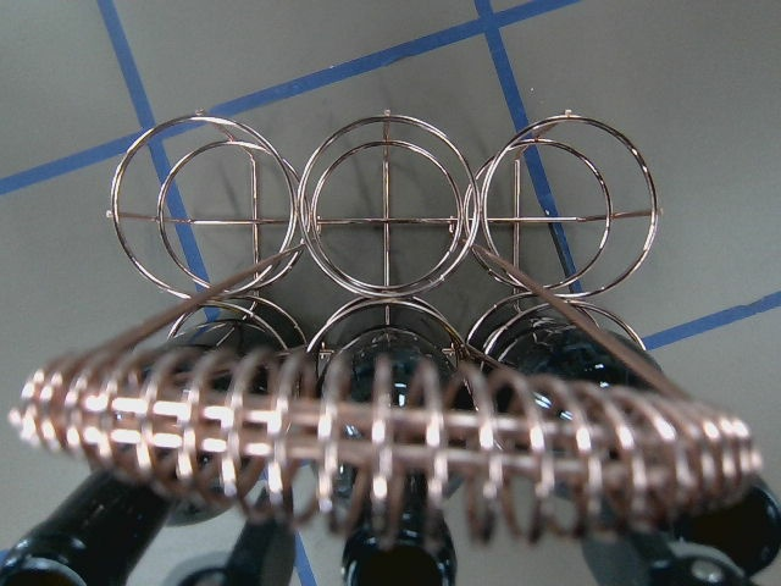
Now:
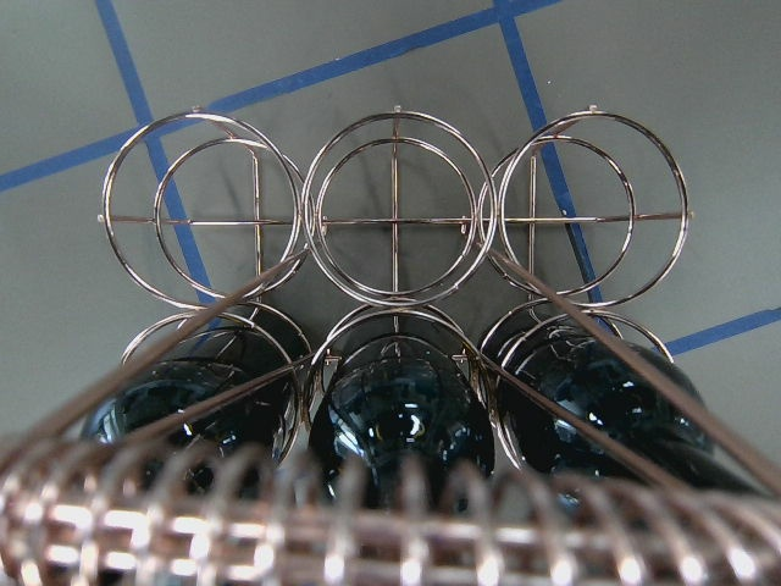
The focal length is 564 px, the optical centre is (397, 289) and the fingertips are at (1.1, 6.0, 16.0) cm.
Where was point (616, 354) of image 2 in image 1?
[588, 334]
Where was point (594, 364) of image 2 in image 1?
[569, 347]
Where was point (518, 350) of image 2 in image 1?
[500, 339]
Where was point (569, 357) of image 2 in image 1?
[545, 341]
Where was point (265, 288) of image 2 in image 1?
[263, 282]
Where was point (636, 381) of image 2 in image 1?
[607, 362]
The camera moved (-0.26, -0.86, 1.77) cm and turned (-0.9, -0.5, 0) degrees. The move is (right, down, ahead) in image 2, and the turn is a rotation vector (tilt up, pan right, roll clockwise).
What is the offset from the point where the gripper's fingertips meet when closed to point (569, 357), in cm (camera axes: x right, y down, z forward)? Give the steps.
Same point in image 1: (545, 341)
Lens distortion: small
Without the rotation = (545, 341) rotated by (0.9, 0.5, 0) degrees = (550, 332)
Disparity in y = 332 - 357 = -25 px
Pixels from centre = 332 - 289 = 43 px
Depth = (focal length · move down - pixels from centre · move ahead) / disparity = (564 · (-0.86) - 43 · 1.77) / (-25) = (-485.04 - 76.11) / (-25) = -561.15 / (-25) = 22.4 cm
Right of the camera = (x - centre x) · depth / focal length = (569 - 397) · 22.4 / 564 = 6.8 cm
Down from the camera = (y - centre y) · depth / focal length = (357 - 289) · 22.4 / 564 = 2.7 cm
From the fingertips = (right, down, depth) - fingertips = (6.8, 2.7, 22.4) - (1.1, 6.0, 16.0) = (5.7, -3.3, 6.4) cm
Between the fingers? no
